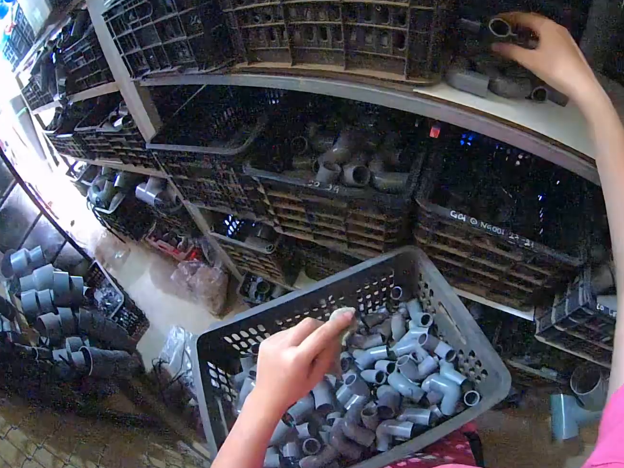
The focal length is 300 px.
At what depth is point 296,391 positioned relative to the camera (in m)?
0.296

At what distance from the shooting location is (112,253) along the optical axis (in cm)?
152.3

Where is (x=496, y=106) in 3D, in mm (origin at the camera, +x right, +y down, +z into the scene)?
(215, -159, 278)

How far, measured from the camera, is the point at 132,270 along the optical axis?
4.896 ft

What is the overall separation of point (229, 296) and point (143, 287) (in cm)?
62.9

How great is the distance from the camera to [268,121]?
2.023 ft

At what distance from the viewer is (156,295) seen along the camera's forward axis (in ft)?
4.586

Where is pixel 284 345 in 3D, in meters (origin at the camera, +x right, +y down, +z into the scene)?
(-0.033, 0.123, 0.311)

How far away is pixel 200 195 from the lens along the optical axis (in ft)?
2.355

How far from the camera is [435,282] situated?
1.520ft

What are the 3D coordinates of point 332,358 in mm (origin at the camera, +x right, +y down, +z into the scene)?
(21, 142, 316)

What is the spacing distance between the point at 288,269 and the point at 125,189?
0.724m

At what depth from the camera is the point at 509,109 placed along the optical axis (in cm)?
27.3

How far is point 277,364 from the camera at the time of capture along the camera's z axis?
0.963ft
